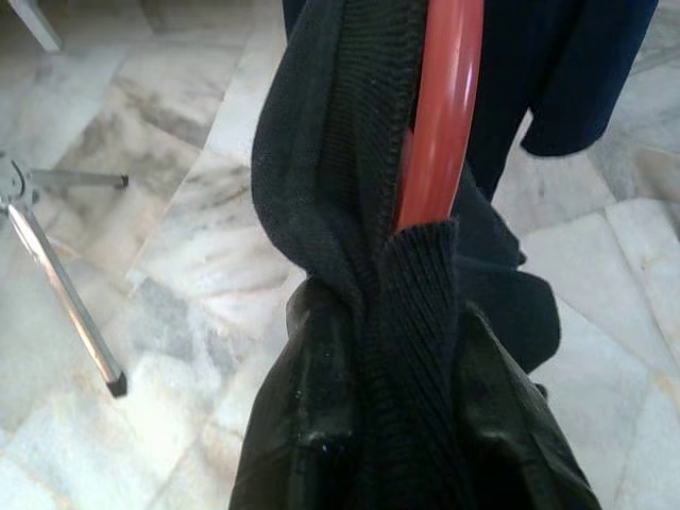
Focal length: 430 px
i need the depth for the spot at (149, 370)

30.3 in

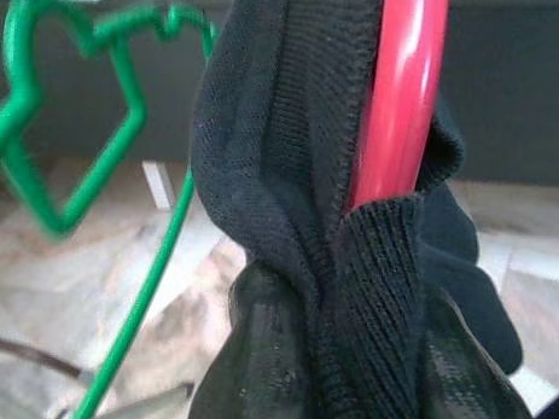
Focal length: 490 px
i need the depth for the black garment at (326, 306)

2.8 in

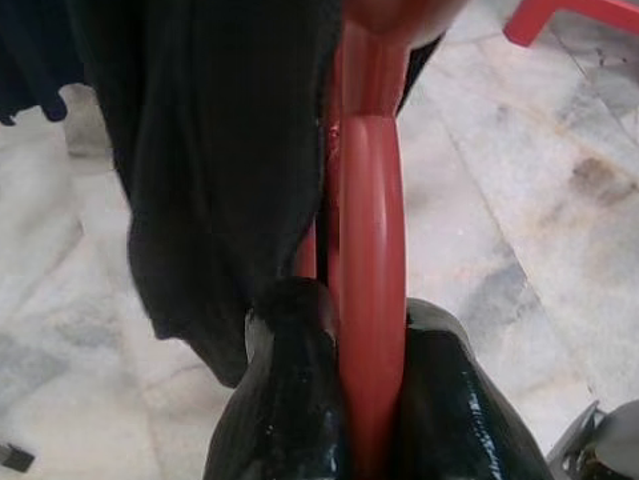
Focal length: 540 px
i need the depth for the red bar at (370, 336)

2.6 in

